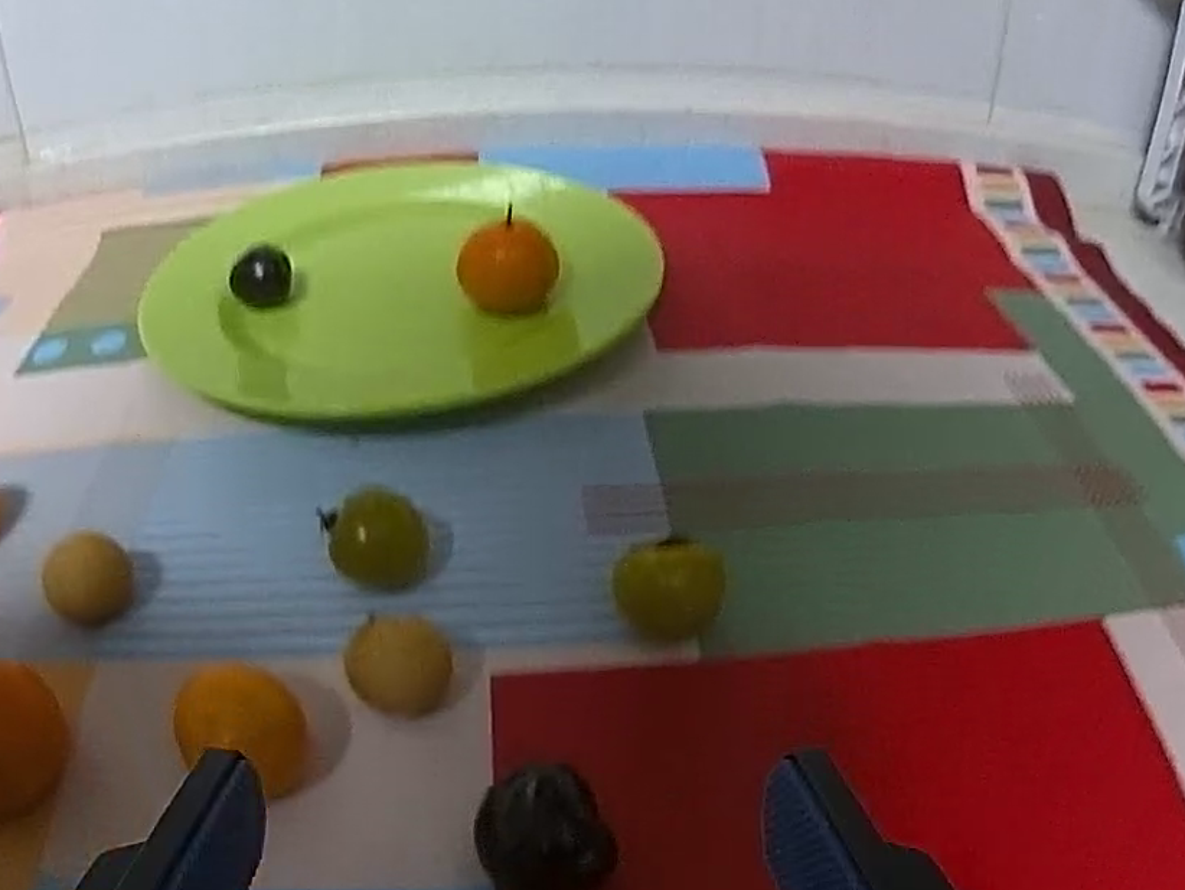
Q: Please identify which of the green plate and the yellow fruit located at (240,708) is nearest the camera.
1. the green plate
2. the yellow fruit
A: 2
Q: To grasp the yellow-green fruit located at (400,657), what opening width is needed?
1. 2.6 centimeters
2. 1.4 centimeters
A: 1
Q: What is the distance between the camera and the yellow-green fruit located at (400,657)?
1. 9.0 centimeters
2. 13.6 centimeters
3. 20.6 centimeters
A: 3
